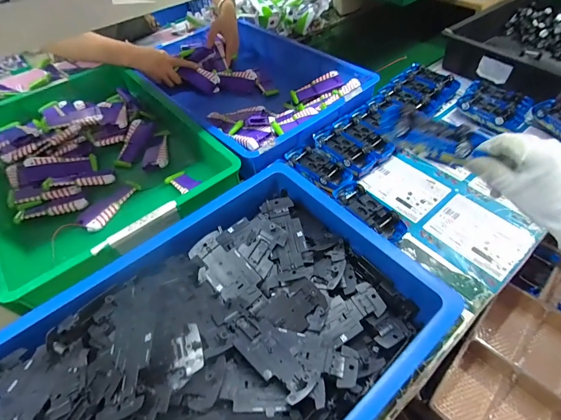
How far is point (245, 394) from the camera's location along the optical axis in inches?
11.88

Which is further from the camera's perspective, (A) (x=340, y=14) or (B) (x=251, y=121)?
(A) (x=340, y=14)

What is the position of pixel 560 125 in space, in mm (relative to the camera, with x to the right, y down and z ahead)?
(568, -172, 611)

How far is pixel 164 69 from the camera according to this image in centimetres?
82.5

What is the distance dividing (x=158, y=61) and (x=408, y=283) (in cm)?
78.7

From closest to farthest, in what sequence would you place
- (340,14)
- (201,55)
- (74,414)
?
1. (74,414)
2. (201,55)
3. (340,14)

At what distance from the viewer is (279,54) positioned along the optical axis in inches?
34.47

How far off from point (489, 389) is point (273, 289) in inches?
18.83

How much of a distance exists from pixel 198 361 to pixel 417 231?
385 millimetres

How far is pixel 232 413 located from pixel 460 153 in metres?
0.362

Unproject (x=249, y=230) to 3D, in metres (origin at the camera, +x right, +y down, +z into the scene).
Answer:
(-0.040, 0.027, 0.429)

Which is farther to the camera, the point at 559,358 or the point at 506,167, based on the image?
the point at 559,358

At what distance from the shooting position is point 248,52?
97.3 cm

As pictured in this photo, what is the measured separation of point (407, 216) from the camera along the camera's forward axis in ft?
1.736

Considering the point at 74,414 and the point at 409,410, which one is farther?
the point at 409,410

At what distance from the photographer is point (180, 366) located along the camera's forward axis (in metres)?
0.301

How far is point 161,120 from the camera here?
0.739 metres

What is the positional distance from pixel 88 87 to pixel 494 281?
96.5 cm

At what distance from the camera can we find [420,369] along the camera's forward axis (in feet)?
1.273

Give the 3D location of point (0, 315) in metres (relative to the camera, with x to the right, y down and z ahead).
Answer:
(-0.351, 0.134, 0.422)

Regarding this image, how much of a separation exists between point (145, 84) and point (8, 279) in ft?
1.593

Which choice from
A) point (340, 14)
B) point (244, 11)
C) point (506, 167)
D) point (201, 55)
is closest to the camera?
point (506, 167)

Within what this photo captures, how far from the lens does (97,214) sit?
1.913 ft
